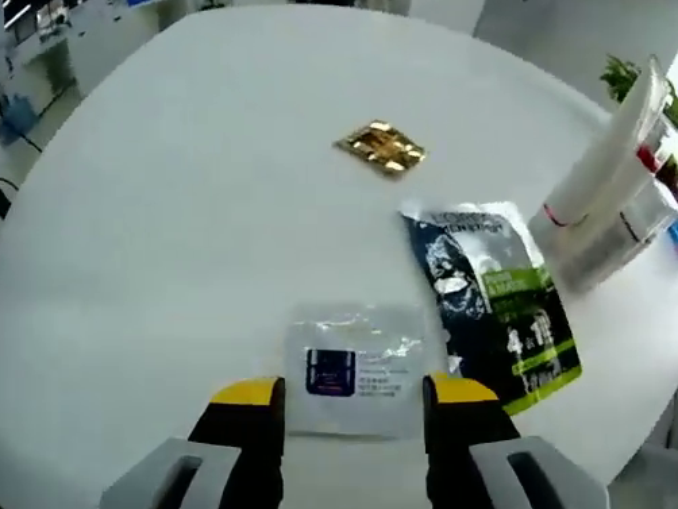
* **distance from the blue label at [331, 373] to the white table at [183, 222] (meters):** 0.13
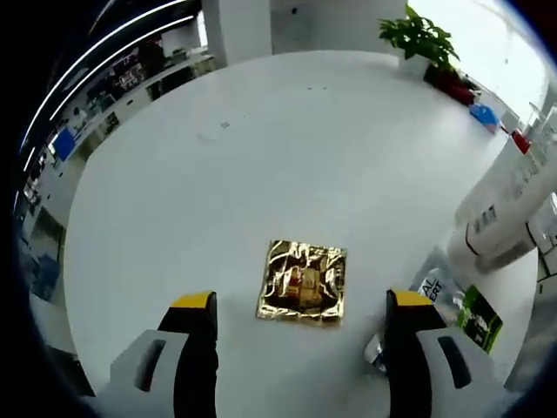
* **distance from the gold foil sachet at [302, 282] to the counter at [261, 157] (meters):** 0.15
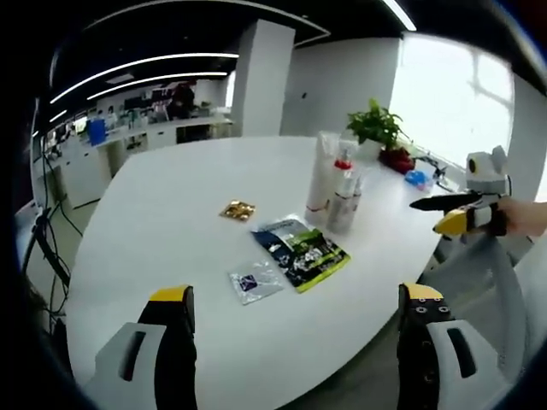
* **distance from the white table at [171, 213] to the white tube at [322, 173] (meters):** 0.33
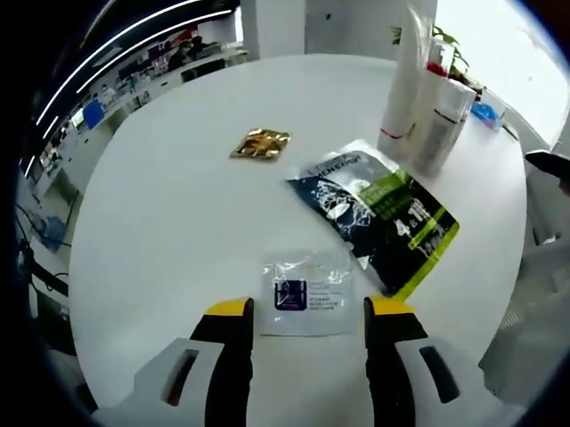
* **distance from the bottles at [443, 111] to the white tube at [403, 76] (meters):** 0.05
